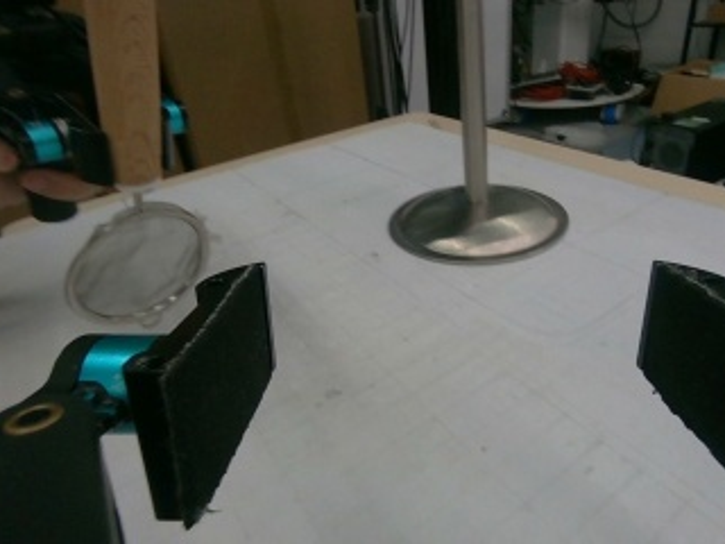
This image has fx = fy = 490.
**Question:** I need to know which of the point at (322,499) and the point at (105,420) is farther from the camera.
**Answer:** My answer is the point at (322,499).

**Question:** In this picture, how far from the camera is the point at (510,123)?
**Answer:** About 2.888 meters.

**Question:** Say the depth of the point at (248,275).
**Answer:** 0.091 meters or so.

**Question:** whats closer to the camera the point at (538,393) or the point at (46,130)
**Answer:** The nearer one is the point at (46,130).

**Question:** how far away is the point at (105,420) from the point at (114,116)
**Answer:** About 0.153 meters.

